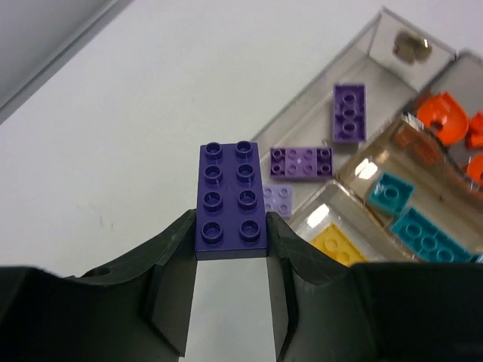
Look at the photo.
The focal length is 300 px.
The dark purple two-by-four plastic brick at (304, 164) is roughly 34 millimeters across.
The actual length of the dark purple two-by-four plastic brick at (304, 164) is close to 61 millimeters.
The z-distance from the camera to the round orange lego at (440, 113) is 291 millimeters.
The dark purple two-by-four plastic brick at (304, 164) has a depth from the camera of 296 millimeters.
